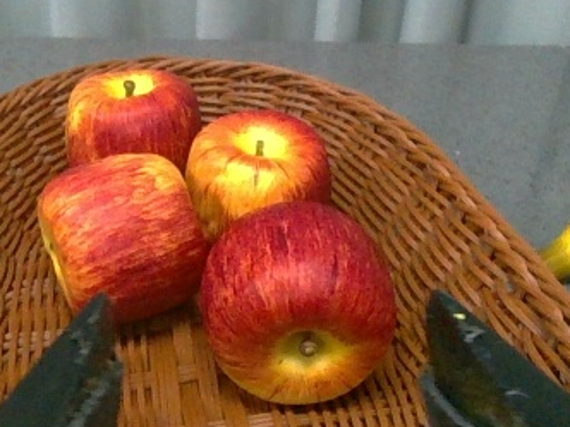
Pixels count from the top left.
Looking at the apple at 294,300, how wide is it? Answer: Somewhere near 0.065m.
Tell me the distance between the camera and the apple at 294,300. Answer: About 0.220m from the camera.
